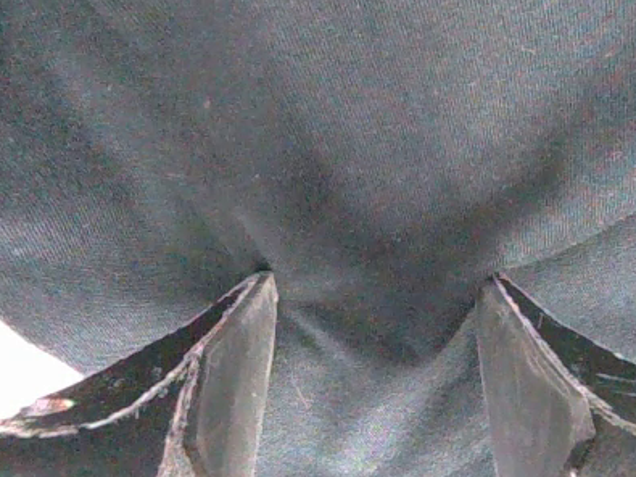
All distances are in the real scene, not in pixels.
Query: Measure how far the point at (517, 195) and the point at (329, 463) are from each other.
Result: 9.6cm
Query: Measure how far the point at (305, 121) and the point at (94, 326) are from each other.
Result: 6.5cm
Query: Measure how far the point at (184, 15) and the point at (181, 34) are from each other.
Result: 0.4cm
